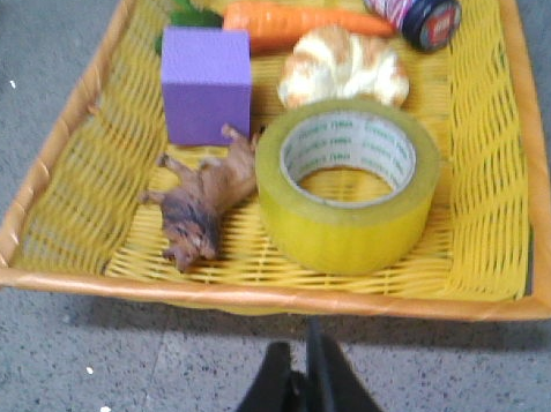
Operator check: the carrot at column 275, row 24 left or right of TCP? left
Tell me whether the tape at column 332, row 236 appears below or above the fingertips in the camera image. above
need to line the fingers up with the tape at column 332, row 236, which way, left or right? right
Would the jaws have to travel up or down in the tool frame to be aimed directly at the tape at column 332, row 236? down
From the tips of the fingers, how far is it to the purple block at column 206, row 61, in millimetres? 316 millimetres
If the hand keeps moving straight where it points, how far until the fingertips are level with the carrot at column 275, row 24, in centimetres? 38.9 centimetres
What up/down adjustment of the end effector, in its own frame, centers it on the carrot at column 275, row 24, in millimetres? up 63 millimetres
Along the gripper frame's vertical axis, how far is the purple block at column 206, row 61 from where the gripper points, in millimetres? up 41 millimetres
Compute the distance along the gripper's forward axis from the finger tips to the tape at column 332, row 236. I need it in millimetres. 197 millimetres
